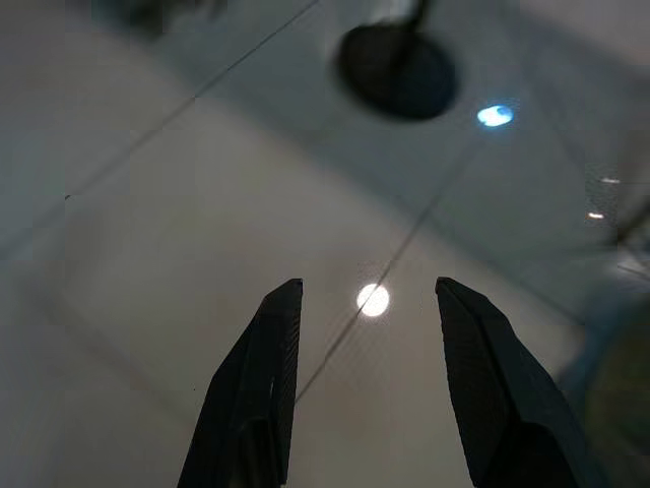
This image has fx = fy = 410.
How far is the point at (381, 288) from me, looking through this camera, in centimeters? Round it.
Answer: About 77cm.
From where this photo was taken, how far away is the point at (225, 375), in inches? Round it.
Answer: About 3in.
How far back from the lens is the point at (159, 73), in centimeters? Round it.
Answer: About 91cm.
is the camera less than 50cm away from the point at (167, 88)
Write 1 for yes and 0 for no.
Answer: 0
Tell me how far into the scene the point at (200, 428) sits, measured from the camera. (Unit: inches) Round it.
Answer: About 3in.
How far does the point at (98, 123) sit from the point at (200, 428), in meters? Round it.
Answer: About 0.93m.
